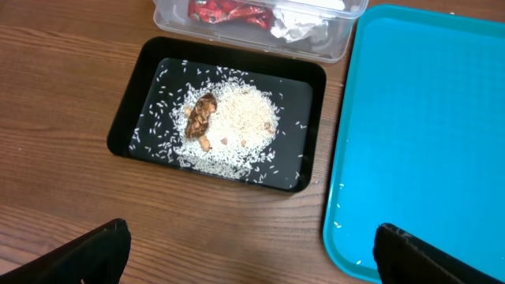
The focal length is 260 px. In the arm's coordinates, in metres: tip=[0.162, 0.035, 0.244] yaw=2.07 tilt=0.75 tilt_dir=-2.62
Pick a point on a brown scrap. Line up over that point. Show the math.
Brown scrap: pixel (200, 114)
Spot straight below the gripper: (255, 224)
Gap right in the image ≈ -0.078 m
Gap up in the image ≈ 0.147 m
Image right, in the arm's axes = (cos(yaw), sin(yaw)) = (cos(2.07), sin(2.07)) = (-0.479, 0.878)
Image up, in the arm's axes = (-sin(yaw), cos(yaw)) = (-0.878, -0.479)
Move = gap right × image right + gap up × image up = -0.078 × (-0.479, 0.878) + 0.147 × (-0.878, -0.479) = (-0.092, -0.139) m
Goal = tip + move = (0.162, 0.035) + (-0.092, -0.139) = (0.070, -0.104) m
Length of the move = √((-0.092)² + (-0.139)²) = 0.167 m
Already lined up (within 0.02 m)? 0.167 ≥ 0.02, so no
